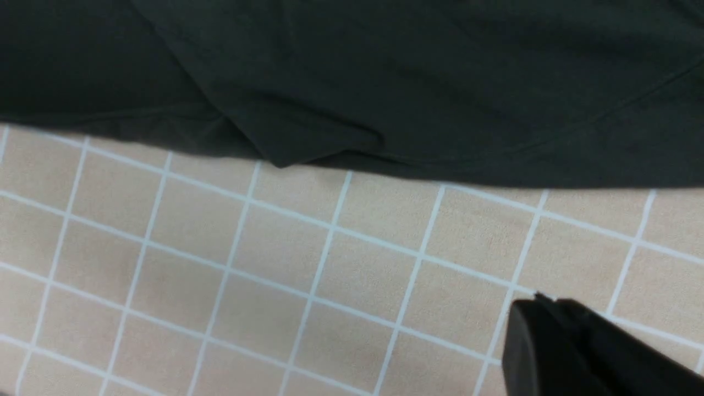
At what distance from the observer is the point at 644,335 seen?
0.239 metres

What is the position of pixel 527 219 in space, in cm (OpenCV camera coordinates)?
(8.0, 0.6, 24.2)

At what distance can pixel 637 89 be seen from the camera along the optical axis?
231 millimetres

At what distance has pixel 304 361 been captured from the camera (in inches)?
10.21

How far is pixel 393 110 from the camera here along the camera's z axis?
242 millimetres

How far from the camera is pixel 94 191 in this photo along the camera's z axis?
26.9 cm

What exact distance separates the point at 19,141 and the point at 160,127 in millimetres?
83

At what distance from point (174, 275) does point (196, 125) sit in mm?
80

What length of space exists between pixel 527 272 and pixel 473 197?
4.5cm

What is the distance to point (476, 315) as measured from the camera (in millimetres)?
248

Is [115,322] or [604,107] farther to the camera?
[115,322]

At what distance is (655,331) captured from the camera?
0.781ft

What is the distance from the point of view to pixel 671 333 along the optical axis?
0.237 m

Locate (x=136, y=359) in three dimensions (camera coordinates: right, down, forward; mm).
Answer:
(-122, 82, 271)

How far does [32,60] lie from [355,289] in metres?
0.211

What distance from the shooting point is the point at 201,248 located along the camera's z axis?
0.863ft

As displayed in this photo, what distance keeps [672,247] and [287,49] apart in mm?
207

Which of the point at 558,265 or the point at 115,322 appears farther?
the point at 115,322

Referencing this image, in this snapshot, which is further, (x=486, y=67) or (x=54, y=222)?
(x=54, y=222)

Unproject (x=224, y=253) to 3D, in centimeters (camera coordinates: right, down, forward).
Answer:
(-7.2, 2.4, 26.2)

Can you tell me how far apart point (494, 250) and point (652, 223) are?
0.240ft
